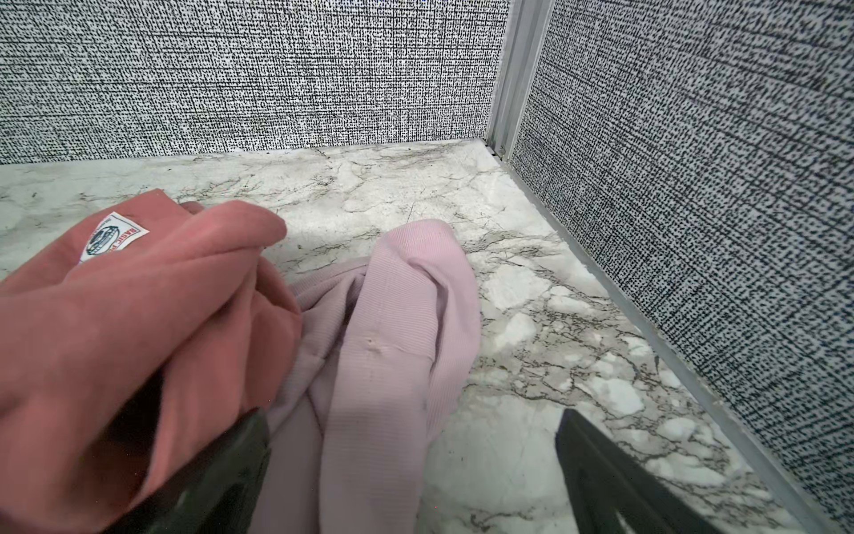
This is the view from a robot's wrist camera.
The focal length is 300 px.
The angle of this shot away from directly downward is 44 deg.
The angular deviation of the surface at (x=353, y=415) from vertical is 69 deg.
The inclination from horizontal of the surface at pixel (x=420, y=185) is 0 deg.
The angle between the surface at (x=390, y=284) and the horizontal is 8 deg.
